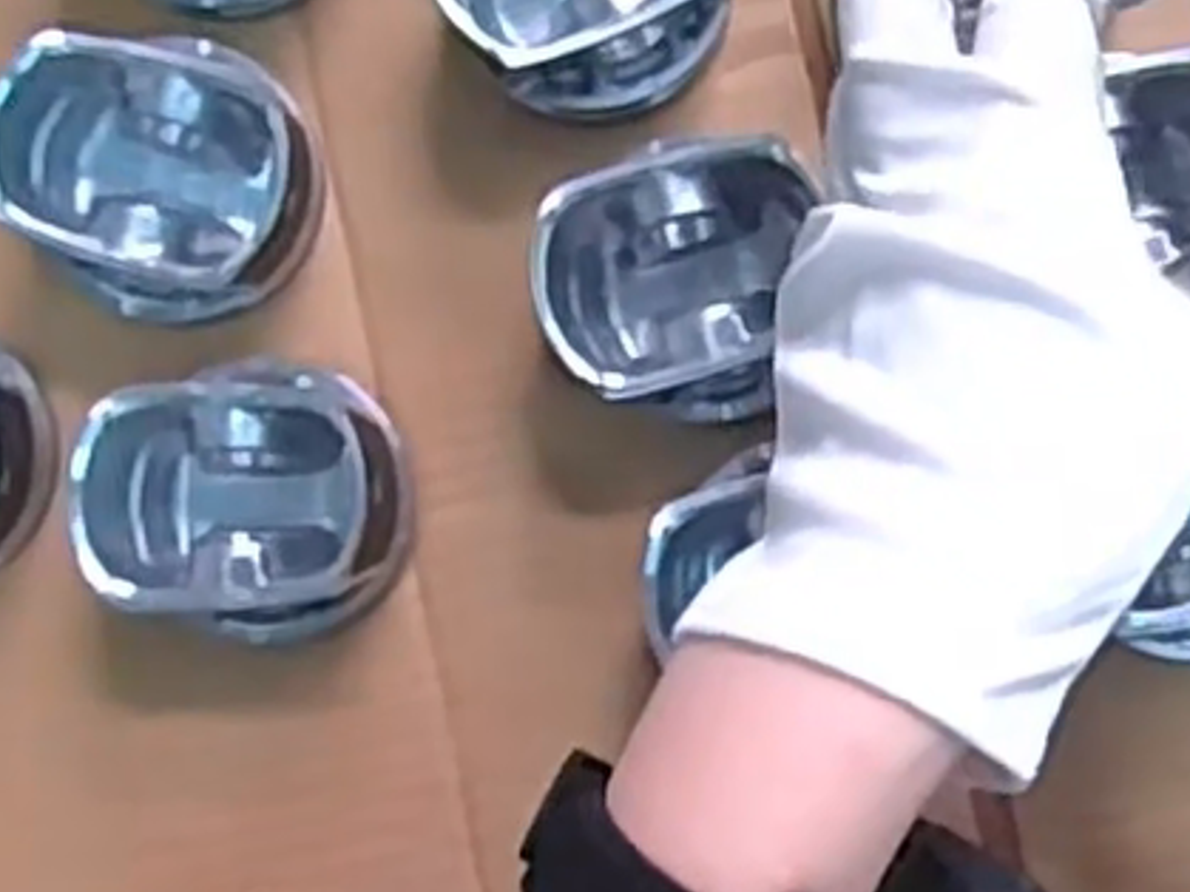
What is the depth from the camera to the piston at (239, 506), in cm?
46.5
